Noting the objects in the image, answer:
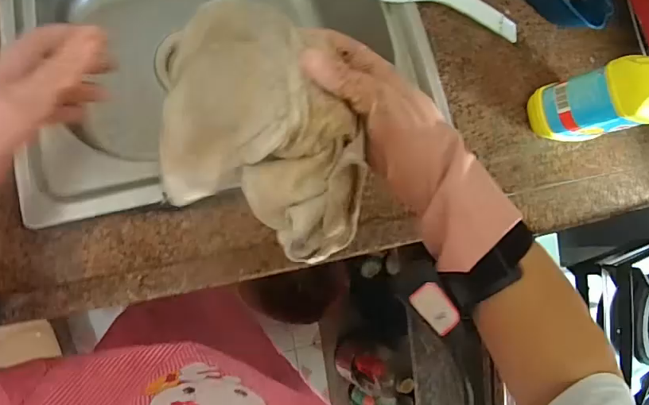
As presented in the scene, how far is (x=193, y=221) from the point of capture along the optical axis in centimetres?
42.6

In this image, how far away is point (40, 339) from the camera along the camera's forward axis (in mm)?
877

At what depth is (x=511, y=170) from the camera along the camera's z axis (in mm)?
575

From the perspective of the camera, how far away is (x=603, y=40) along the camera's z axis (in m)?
0.697

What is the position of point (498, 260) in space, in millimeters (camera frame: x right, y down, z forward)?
(120, 37, 318)

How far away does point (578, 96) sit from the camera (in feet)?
1.609

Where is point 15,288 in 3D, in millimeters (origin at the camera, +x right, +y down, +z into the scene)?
(-268, 73, 358)

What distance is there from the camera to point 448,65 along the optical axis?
553 mm

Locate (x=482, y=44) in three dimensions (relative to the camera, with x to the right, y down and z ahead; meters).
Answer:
(0.207, -0.199, 0.574)

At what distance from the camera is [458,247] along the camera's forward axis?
318mm

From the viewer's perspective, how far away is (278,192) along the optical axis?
33.0 centimetres

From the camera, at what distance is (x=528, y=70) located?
1.973ft
